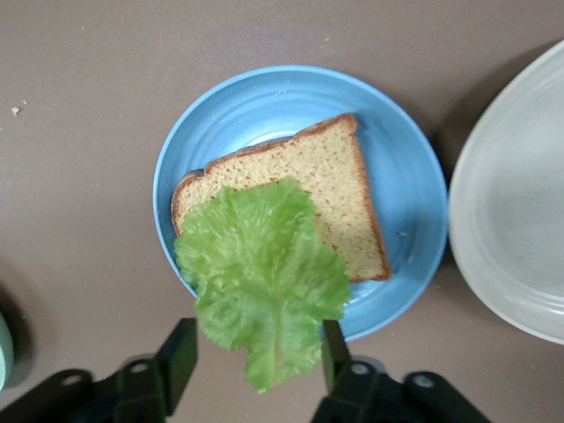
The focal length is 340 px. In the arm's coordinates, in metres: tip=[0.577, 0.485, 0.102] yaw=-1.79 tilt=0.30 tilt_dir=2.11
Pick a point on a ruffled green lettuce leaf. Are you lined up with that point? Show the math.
Ruffled green lettuce leaf: at (264, 282)
Where the gripper would land: (288, 272)
Error right in the picture ≈ -0.016 m
Error up in the picture ≈ -0.010 m
Picture right, in the arm's axes = (cos(yaw), sin(yaw)) = (cos(-1.79), sin(-1.79)) = (-0.217, -0.976)
Picture up, in the arm's axes = (-sin(yaw), cos(yaw)) = (0.976, -0.217)
Move = error right × picture right + error up × picture up = -0.016 × (-0.217, -0.976) + (-0.010) × (0.976, -0.217) = (-0.006, 0.018) m
Goal = tip + move = (0.577, 0.485) + (-0.006, 0.018) = (0.571, 0.503) m
Distance to move = √((-0.006)² + 0.018²) = 0.019 m
Lined up (within 0.02 m)? 0.019 < 0.02, so yes
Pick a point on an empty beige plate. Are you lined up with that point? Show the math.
Empty beige plate: at (519, 229)
Where the gripper would land: (288, 272)
Error right in the picture ≈ 0.147 m
Error up in the picture ≈ 0.027 m
Picture right, in the arm's axes = (cos(yaw), sin(yaw)) = (cos(-1.79), sin(-1.79)) = (-0.217, -0.976)
Picture up, in the arm's axes = (-sin(yaw), cos(yaw)) = (0.976, -0.217)
Move = error right × picture right + error up × picture up = 0.147 × (-0.217, -0.976) + 0.027 × (0.976, -0.217) = (-0.006, -0.149) m
Goal = tip + move = (0.577, 0.485) + (-0.006, -0.149) = (0.571, 0.336) m
Distance to move = √((-0.006)² + (-0.149)²) = 0.149 m
Lined up (within 0.02 m)? 0.149 ≥ 0.02, so no
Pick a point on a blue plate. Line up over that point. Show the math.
Blue plate: at (413, 176)
Where the gripper would land: (288, 272)
Error right in the picture ≈ 0.077 m
Error up in the picture ≈ 0.061 m
Picture right, in the arm's axes = (cos(yaw), sin(yaw)) = (cos(-1.79), sin(-1.79)) = (-0.217, -0.976)
Picture up, in the arm's axes = (-sin(yaw), cos(yaw)) = (0.976, -0.217)
Move = error right × picture right + error up × picture up = 0.077 × (-0.217, -0.976) + 0.061 × (0.976, -0.217) = (0.043, -0.088) m
Goal = tip + move = (0.577, 0.485) + (0.043, -0.088) = (0.620, 0.397) m
Distance to move = √(0.043² + (-0.088)²) = 0.098 m
Lined up before moving (within 0.02 m)? 0.098 ≥ 0.02, so no
